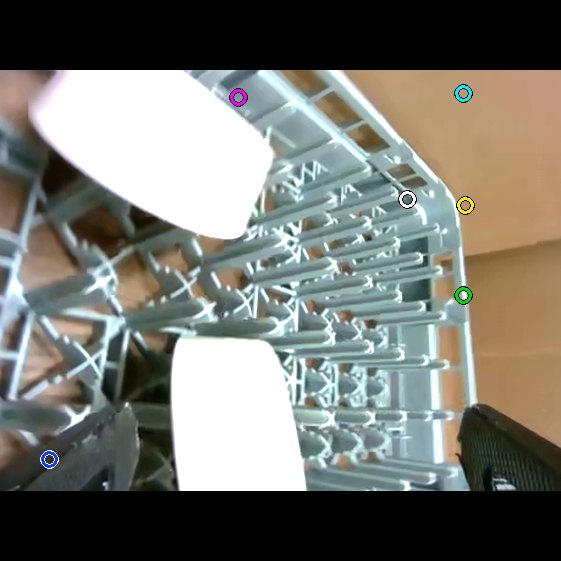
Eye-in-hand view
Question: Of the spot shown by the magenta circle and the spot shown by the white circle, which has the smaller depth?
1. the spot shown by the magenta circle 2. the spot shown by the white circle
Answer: 1. the spot shown by the magenta circle

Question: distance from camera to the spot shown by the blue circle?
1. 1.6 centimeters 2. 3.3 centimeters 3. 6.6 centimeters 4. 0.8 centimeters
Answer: 3. 6.6 centimeters

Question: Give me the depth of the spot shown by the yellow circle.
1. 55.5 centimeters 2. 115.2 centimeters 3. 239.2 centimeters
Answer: 1. 55.5 centimeters

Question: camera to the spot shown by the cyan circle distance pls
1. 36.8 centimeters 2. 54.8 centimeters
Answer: 1. 36.8 centimeters

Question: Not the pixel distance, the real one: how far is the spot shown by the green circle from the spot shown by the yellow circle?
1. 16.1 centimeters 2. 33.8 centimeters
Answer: 1. 16.1 centimeters

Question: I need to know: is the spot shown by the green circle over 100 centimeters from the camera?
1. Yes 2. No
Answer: 2. No

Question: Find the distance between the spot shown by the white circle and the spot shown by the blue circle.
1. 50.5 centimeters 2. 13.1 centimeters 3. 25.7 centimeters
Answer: 1. 50.5 centimeters

